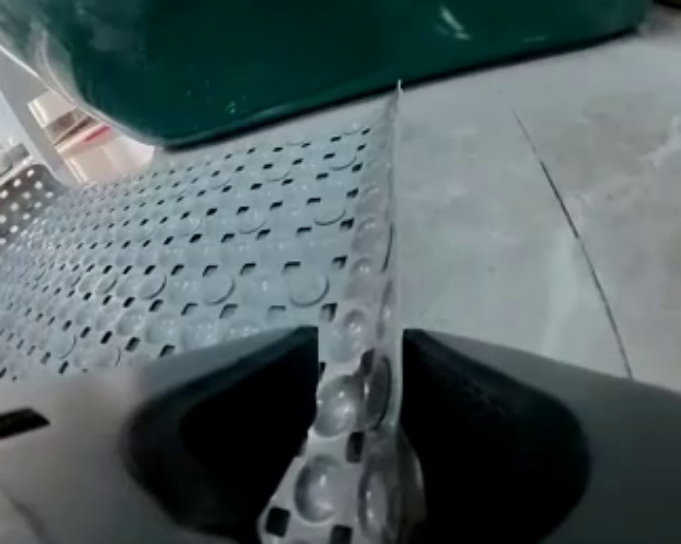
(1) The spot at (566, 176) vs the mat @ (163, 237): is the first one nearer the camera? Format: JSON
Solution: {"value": true}
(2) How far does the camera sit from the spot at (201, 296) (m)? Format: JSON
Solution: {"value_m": 0.187}
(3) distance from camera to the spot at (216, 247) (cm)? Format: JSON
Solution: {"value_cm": 21.3}
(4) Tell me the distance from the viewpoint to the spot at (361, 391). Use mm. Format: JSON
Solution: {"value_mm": 132}
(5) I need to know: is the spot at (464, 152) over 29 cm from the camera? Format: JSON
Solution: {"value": false}
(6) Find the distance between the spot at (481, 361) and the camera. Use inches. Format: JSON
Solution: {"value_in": 3.1}
